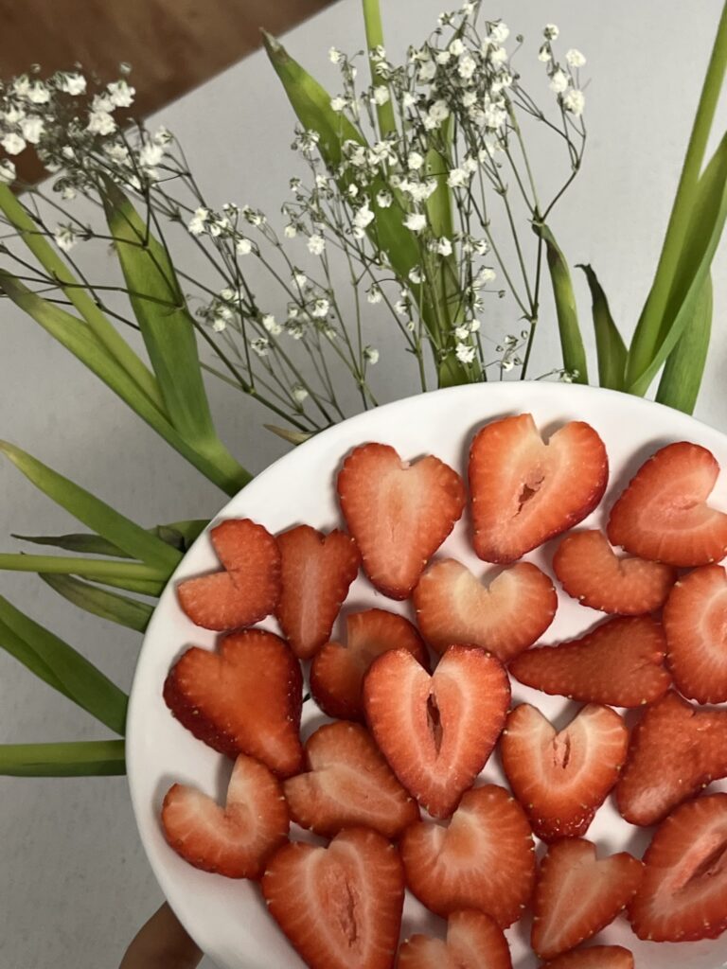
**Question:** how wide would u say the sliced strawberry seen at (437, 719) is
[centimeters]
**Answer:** 3.2 cm.

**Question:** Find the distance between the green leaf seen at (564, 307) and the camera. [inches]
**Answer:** 14.7 in.

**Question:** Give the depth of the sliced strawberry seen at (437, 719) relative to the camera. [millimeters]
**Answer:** 363 mm.

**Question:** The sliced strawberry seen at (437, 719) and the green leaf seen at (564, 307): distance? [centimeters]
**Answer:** 10.5 cm.

